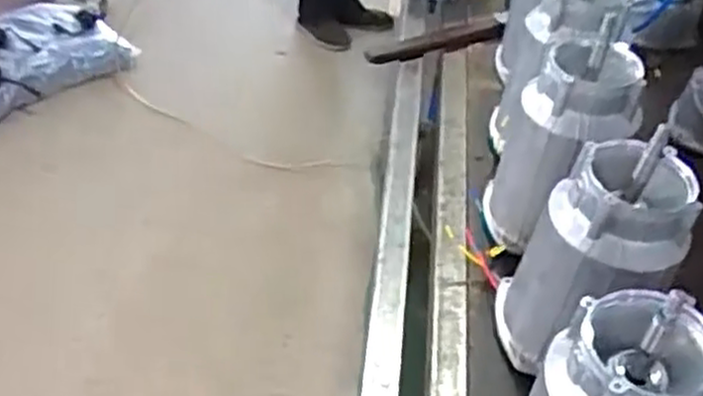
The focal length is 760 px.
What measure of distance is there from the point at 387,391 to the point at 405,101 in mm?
458

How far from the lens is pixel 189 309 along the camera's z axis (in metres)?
1.88

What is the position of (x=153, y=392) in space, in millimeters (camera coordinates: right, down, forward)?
(-458, 452, 1703)

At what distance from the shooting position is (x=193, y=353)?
1781mm

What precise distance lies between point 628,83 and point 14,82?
2.15 meters

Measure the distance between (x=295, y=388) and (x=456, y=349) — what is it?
93.4 cm

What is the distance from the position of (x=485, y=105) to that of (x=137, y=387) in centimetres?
108.6

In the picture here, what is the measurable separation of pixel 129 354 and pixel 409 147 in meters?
1.12

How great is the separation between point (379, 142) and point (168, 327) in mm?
844

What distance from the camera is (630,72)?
776mm

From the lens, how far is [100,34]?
266.5 cm

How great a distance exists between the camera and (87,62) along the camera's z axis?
2.53 metres

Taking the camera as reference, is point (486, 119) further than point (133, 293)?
No

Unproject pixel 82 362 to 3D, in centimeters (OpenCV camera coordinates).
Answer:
(-68.9, 42.2, 187.1)

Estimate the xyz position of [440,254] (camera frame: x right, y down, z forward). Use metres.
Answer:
(0.100, 0.066, 0.868)

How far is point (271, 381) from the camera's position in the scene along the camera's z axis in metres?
1.67

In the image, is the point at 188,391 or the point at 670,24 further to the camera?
the point at 188,391

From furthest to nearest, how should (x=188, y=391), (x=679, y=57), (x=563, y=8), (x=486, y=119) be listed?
(x=188, y=391) > (x=679, y=57) > (x=486, y=119) > (x=563, y=8)

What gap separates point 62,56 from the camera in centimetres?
252.7

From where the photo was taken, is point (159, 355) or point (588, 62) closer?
point (588, 62)

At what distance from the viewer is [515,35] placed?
3.595 ft

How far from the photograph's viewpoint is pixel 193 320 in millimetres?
1857

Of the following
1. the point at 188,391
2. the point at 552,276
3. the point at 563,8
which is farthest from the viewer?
the point at 188,391
